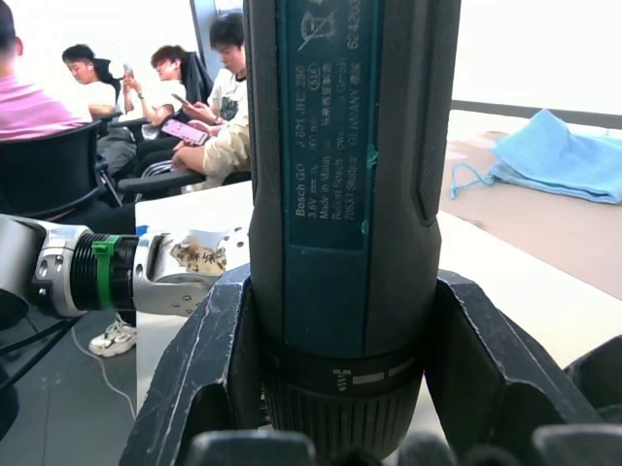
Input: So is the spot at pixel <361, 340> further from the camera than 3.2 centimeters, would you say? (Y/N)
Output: Y
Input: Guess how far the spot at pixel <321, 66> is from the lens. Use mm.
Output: 57 millimeters
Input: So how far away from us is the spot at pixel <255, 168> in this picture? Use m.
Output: 0.068 meters
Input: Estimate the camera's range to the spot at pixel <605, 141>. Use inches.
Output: 20.2 inches
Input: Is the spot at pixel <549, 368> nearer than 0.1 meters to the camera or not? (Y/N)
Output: Y
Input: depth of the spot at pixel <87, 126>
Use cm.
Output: 142.3 centimeters
